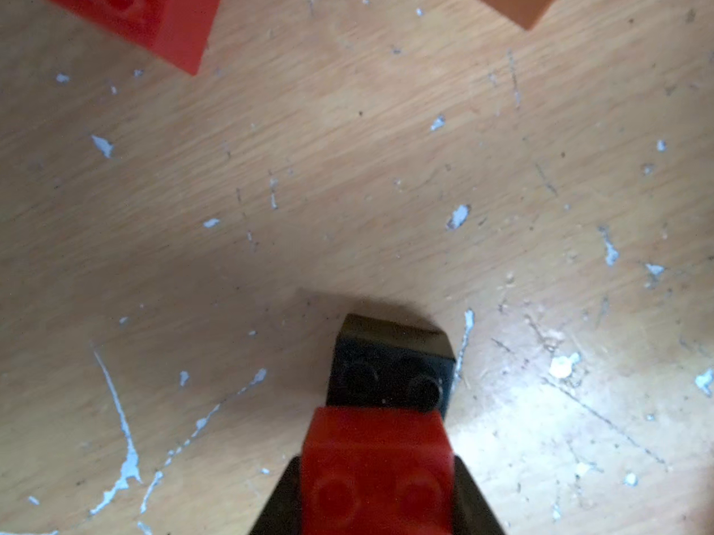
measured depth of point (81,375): 5.0 inches.
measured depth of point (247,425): 4.9 inches.
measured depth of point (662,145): 4.0 inches.
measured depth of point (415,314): 4.5 inches.
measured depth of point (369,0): 3.9 inches.
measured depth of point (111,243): 4.6 inches.
